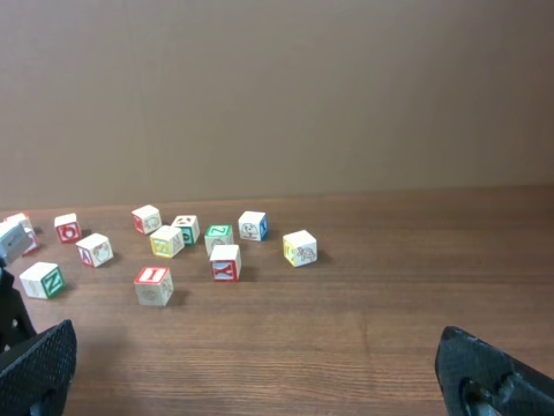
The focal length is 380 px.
depth at the spot at pixel 73,173 ... 0.63 meters
shallower of the spot at pixel 464,283 and the spot at pixel 518,140 ... the spot at pixel 464,283
estimated depth of the spot at pixel 472,87 ... 0.56 meters
the spot at pixel 139,82 vs the spot at pixel 156,201 nearer ... the spot at pixel 139,82
range to the spot at pixel 392,109 ... 0.58 meters
distance the spot at pixel 518,140 to the spot at pixel 392,109 ... 0.20 meters
